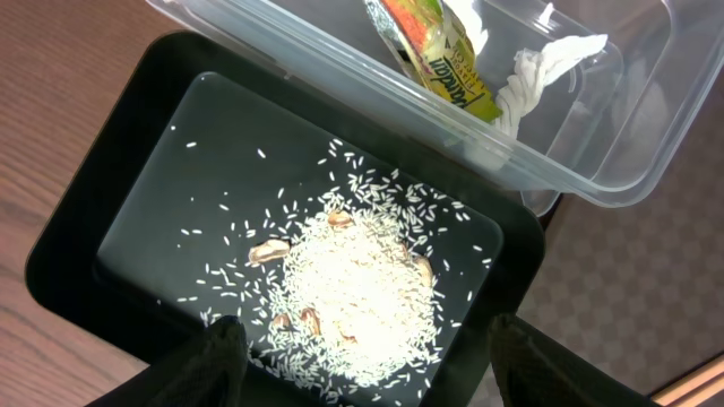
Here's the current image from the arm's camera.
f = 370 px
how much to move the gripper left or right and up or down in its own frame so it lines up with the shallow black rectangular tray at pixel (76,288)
7.5 inches to the left and 3.3 inches down
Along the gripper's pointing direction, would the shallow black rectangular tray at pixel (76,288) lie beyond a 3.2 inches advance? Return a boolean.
True
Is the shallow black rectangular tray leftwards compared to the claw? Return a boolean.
True
